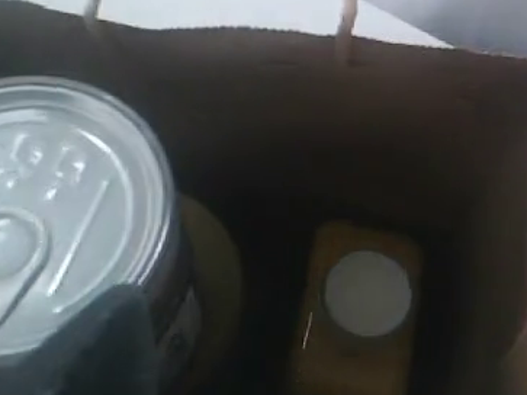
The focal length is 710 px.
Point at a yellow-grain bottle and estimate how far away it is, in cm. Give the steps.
Position in the image: (343, 369)
Opposite edges: (303, 307), (414, 328)
Size in pixels = sqrt((414 - 303)^2 + (328 - 307)^2) = 113 px
Actual size ≈ 4.8 cm
Depth = focal length * actual size / size in pixels = 710 * 4.8 / 113 = 30.2 cm
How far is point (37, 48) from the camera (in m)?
0.211
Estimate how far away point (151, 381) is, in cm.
11.9
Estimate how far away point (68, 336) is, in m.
0.098
